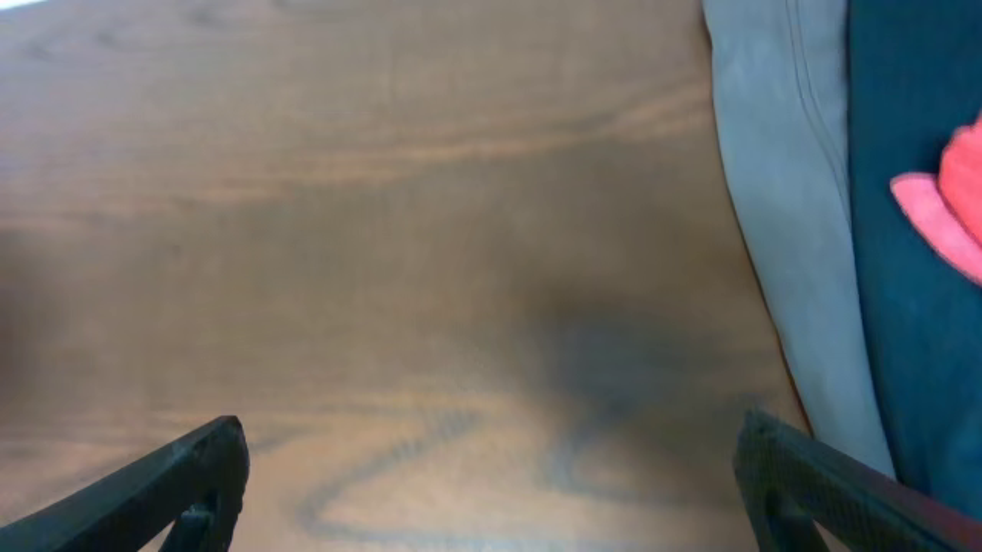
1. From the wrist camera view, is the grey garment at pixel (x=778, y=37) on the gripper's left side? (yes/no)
no
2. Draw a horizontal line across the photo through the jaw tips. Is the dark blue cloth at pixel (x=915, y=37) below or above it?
above
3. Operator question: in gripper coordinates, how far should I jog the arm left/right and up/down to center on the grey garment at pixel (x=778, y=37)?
19.7 cm right, 7.8 cm up
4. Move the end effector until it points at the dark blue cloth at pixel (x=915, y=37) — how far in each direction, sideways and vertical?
25.9 cm right, 7.7 cm up
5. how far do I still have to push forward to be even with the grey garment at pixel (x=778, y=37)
30.2 cm
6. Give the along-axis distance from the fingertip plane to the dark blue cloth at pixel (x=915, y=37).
26.3 cm
